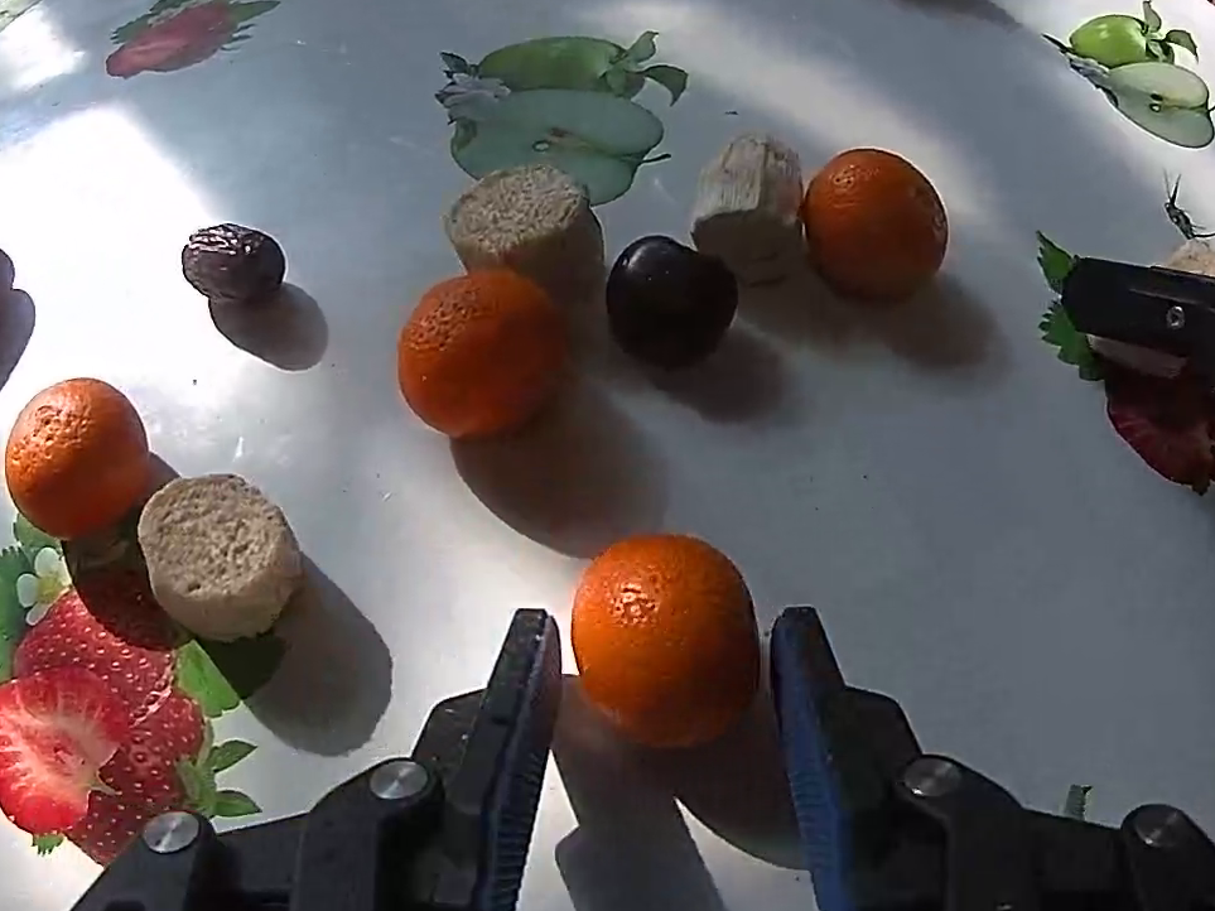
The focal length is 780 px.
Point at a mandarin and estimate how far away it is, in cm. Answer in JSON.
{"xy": [668, 651], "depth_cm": 10.4}
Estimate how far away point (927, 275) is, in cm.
17.3
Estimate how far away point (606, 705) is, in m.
0.108
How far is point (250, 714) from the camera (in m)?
0.115
